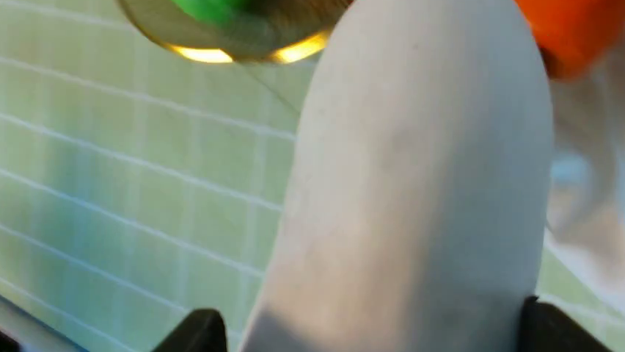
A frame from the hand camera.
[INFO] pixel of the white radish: <409, 200>
